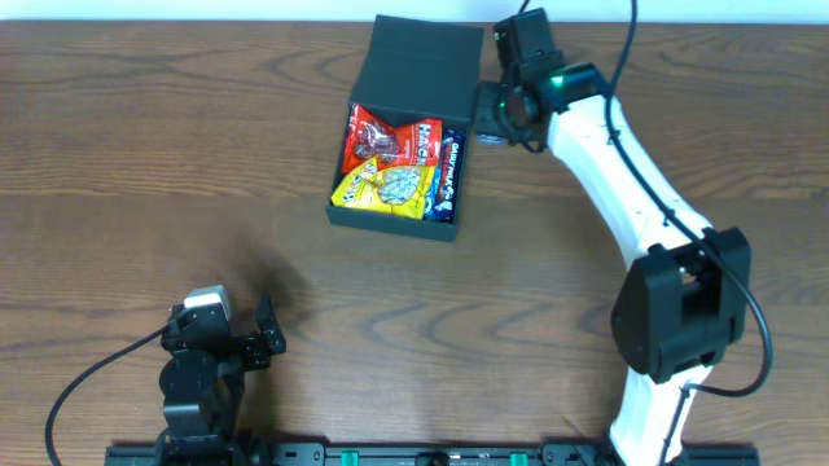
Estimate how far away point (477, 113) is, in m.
0.760
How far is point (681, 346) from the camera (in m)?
0.496
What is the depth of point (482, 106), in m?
0.760
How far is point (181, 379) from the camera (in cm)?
58.6
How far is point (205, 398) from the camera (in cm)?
58.5
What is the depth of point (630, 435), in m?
0.643
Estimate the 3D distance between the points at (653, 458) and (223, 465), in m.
0.456
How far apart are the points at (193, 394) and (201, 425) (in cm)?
3.3
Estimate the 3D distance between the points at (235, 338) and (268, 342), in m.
0.052
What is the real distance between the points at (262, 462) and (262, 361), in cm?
12.1
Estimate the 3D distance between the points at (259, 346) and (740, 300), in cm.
51.1
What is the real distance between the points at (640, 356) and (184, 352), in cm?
44.3
